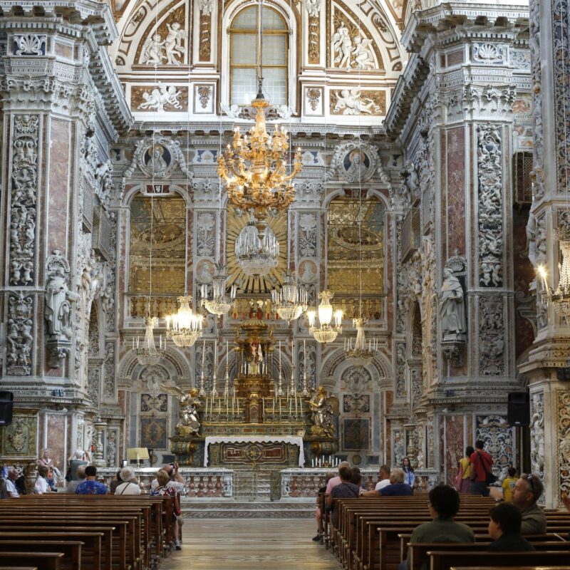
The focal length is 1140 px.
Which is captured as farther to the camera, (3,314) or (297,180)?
(297,180)

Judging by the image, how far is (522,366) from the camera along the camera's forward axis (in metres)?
15.8

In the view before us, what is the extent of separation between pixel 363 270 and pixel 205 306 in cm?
704

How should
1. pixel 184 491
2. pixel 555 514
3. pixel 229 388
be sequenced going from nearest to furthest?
pixel 555 514, pixel 184 491, pixel 229 388

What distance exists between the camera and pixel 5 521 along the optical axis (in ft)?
30.4

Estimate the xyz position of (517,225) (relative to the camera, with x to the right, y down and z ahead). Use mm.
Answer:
(4696, -1201, 23047)

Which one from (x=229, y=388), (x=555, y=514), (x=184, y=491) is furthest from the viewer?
(x=229, y=388)

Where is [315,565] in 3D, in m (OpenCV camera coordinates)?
(0.35, 3.23, 13.13)

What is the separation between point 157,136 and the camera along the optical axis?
3053 cm

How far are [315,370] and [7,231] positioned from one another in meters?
10.1

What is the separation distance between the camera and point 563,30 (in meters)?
16.3

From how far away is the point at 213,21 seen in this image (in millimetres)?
31344

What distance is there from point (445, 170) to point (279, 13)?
406 inches

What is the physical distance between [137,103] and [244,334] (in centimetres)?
741

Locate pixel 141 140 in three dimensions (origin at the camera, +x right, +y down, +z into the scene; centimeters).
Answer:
(-385, -388, 3058)

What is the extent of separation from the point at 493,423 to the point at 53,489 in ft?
27.8

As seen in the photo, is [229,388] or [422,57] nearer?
[422,57]

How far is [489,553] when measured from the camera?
21.5ft

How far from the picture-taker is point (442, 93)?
2384 centimetres

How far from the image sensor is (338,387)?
30.1 meters

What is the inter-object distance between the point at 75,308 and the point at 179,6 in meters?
11.4

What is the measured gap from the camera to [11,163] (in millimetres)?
22953

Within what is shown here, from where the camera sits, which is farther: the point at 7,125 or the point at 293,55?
the point at 293,55
